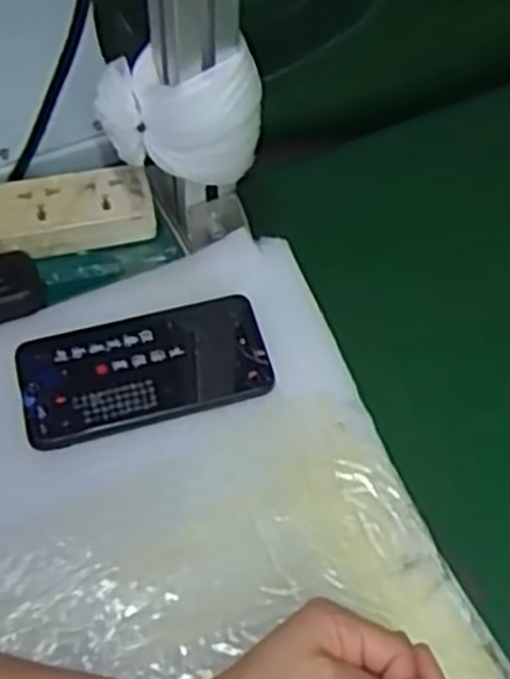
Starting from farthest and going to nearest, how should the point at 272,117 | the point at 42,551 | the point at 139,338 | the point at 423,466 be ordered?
the point at 423,466 → the point at 272,117 → the point at 139,338 → the point at 42,551

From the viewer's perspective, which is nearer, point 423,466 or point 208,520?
point 208,520

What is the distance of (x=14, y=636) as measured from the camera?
19.07 inches

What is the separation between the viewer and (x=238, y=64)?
500 millimetres

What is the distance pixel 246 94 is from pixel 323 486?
0.243m

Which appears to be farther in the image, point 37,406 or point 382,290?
point 382,290

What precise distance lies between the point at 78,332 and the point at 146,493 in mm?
119

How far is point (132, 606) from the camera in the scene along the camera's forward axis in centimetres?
49.3

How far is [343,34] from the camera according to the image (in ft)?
2.401

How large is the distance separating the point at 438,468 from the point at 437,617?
1.121ft

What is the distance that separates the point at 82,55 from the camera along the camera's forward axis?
2.045 feet

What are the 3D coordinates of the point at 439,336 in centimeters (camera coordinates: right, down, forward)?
(17.3, -0.3, 79.3)

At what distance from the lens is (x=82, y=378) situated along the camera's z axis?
55.2cm

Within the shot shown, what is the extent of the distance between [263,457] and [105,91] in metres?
0.247

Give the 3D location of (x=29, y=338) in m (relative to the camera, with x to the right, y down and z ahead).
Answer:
(-0.150, -0.001, 0.575)

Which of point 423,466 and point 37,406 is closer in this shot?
point 37,406

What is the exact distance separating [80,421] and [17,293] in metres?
0.108

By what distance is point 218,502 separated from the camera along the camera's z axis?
0.520 meters

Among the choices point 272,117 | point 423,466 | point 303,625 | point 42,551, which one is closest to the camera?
point 303,625

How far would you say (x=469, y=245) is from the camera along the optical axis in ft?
2.476

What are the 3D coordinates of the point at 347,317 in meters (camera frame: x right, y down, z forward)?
(0.087, -0.021, 0.803)

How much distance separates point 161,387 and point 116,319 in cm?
6.2

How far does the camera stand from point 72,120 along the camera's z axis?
25.47 inches
